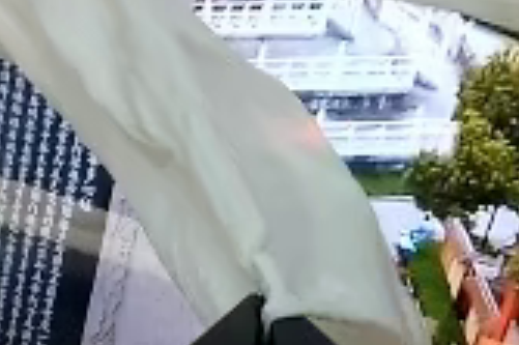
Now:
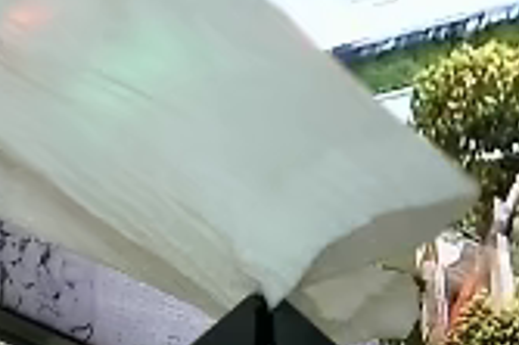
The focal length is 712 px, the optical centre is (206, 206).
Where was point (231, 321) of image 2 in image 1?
on the gripper
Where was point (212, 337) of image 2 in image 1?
on the gripper
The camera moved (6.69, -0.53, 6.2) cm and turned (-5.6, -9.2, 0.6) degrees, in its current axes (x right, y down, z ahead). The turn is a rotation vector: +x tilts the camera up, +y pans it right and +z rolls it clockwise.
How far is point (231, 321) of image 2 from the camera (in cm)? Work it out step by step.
Match in image 1: it moves with the camera, so can't triangulate
Depth ~ 14.7 cm
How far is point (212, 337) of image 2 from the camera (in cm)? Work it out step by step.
Match in image 1: it moves with the camera, so can't triangulate
Depth ~ 13.8 cm
